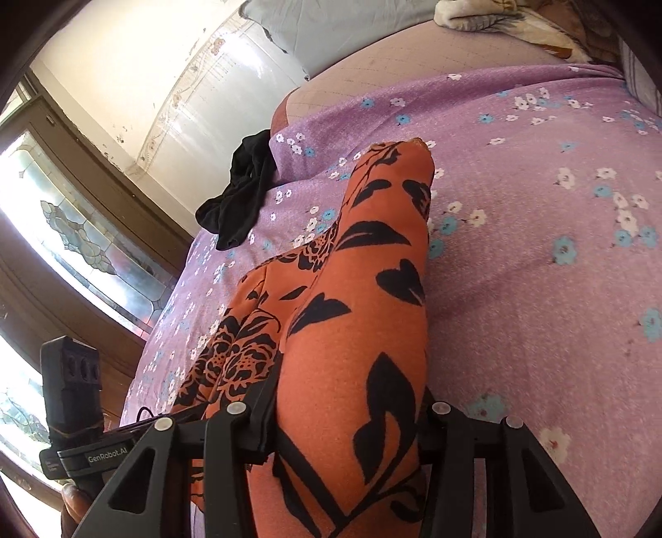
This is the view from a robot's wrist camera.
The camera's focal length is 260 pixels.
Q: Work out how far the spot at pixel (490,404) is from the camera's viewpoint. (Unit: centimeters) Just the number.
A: 11.5
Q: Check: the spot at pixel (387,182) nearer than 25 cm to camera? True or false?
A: True
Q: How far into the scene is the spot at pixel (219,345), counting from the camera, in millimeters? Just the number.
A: 206
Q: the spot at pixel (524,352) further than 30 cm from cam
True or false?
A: False
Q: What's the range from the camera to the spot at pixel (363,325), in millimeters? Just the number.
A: 76
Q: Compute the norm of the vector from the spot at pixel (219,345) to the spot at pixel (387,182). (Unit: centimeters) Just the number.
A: 18.7
